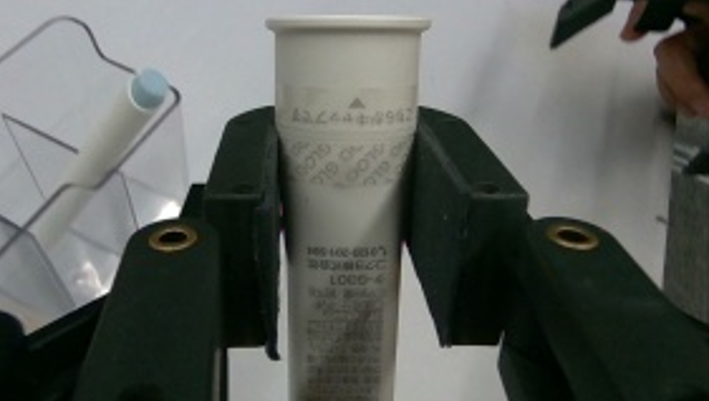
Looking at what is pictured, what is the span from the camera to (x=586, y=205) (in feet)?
1.094

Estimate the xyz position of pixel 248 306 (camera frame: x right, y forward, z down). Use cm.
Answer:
(-1.6, 8.3, 1.6)

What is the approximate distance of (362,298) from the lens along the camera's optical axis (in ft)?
0.332

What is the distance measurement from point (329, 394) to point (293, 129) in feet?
0.163

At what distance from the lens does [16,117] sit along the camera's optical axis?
209 millimetres

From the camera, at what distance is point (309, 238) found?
0.323 feet

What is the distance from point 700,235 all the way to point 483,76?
3.595 feet

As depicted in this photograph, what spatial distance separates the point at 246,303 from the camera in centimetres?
8.3

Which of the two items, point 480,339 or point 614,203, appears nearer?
point 480,339

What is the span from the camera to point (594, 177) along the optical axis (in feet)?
1.136

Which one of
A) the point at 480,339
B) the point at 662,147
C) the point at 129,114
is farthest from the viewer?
the point at 662,147

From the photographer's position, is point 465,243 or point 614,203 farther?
point 614,203

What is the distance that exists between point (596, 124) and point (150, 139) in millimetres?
292

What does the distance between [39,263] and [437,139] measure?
146mm

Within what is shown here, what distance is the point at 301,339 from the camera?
103 mm

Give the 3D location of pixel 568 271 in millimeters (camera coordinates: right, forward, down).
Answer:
(27, 71, 9)

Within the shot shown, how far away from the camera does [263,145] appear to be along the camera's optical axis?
0.303 feet

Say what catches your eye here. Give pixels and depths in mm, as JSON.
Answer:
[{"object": "slim white pen", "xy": [102, 147], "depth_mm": 181}, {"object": "white printed tube", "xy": [344, 243], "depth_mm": 98}]
